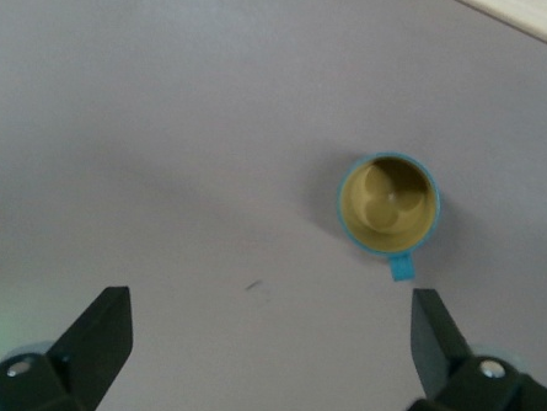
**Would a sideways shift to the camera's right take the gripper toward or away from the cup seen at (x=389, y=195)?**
toward

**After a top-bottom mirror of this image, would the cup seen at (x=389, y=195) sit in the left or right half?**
right

